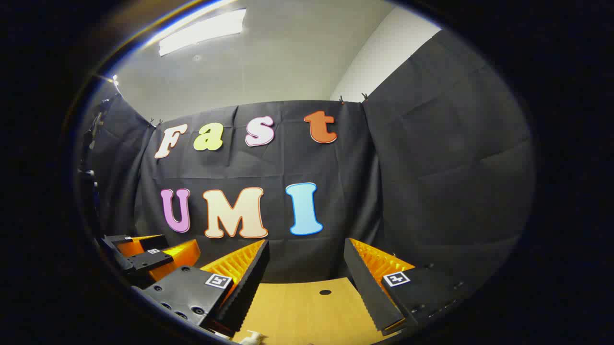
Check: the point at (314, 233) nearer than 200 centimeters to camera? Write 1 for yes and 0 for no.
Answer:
1
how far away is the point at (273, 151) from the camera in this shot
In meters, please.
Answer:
0.912
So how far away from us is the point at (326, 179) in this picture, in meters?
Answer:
0.840
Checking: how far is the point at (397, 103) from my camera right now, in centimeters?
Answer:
63.5
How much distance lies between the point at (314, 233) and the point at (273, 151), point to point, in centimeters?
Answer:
58.3
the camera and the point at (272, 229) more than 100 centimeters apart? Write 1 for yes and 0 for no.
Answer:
0
